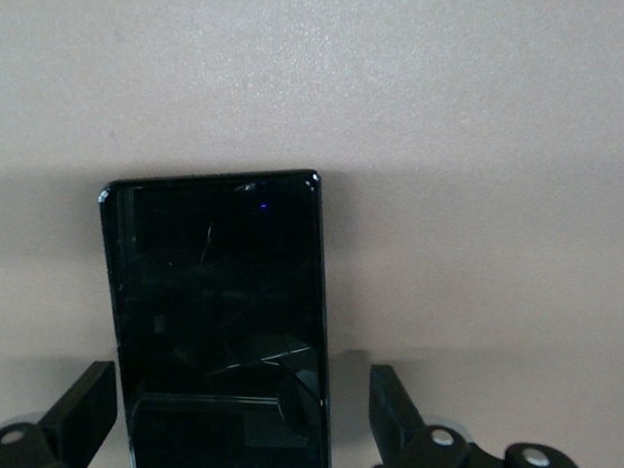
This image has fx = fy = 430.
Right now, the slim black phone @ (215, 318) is 3.8 centimeters from the gripper tips.
